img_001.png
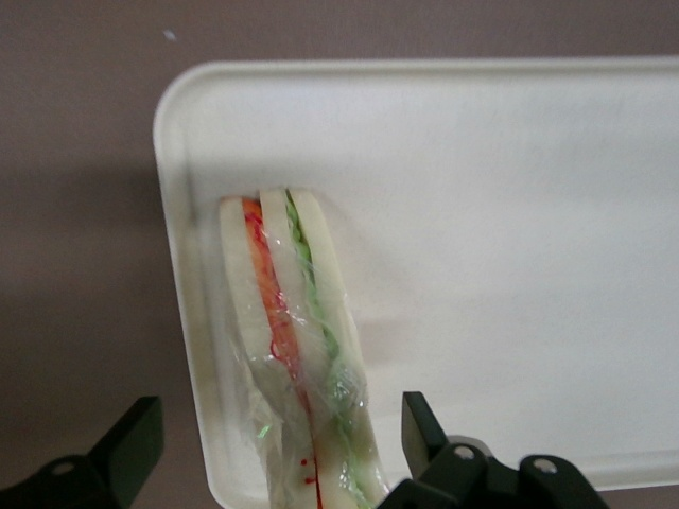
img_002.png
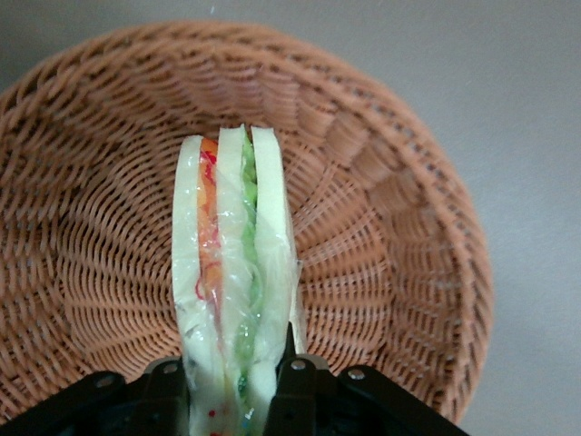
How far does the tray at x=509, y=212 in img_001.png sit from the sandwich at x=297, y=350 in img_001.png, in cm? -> approx 14.2 cm
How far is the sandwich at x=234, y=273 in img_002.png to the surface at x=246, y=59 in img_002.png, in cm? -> Just about 9.4 cm.
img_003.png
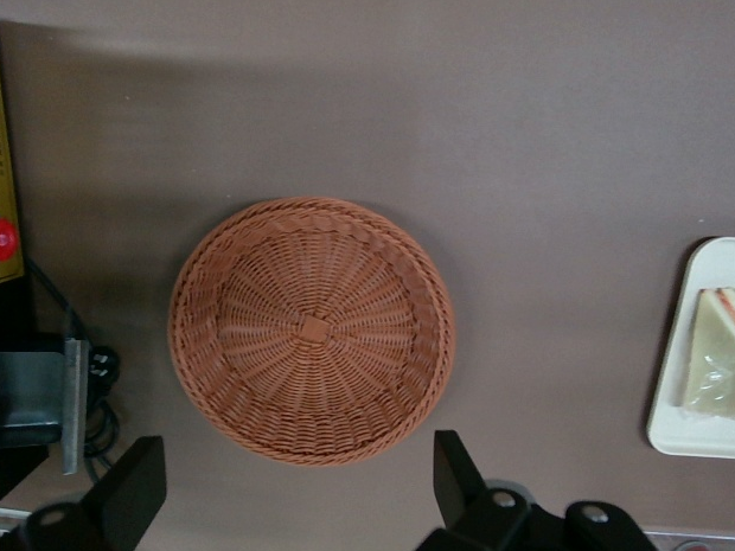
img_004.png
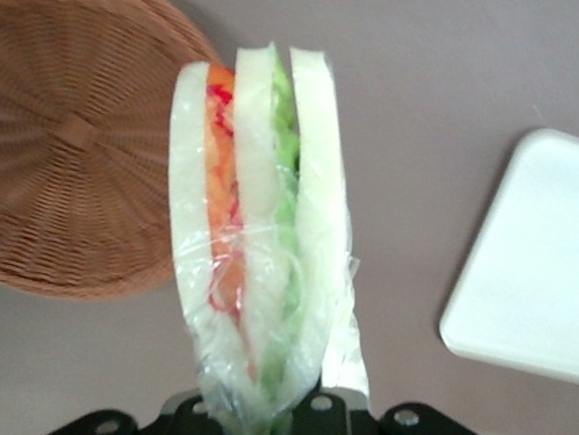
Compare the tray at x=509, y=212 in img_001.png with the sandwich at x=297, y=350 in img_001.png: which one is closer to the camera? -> The sandwich, it seems.
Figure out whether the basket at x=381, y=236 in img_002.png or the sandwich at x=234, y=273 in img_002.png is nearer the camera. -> The nearer one is the sandwich.
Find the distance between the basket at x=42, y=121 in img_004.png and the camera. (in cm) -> Roughly 48.8 cm.
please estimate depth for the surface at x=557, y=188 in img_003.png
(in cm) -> Somewhere near 48.4 cm.
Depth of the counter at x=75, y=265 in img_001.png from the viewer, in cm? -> It's roughly 21.6 cm from the lens.
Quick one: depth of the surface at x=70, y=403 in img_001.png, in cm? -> I'd estimate 24.0 cm.
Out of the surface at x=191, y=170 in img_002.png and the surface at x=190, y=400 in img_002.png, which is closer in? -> Looks like the surface at x=190, y=400 in img_002.png.
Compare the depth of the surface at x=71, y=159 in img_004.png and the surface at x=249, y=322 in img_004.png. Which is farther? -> The surface at x=71, y=159 in img_004.png is further away.
